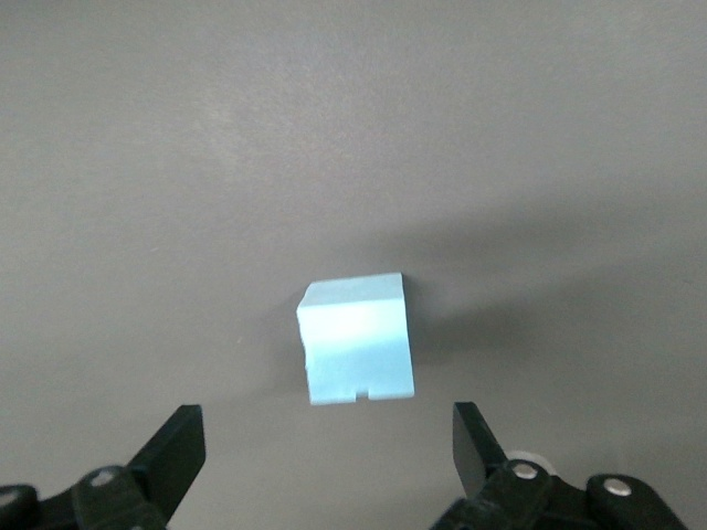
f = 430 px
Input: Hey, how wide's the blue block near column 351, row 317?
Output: 6cm
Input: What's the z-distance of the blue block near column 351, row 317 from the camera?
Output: 23cm
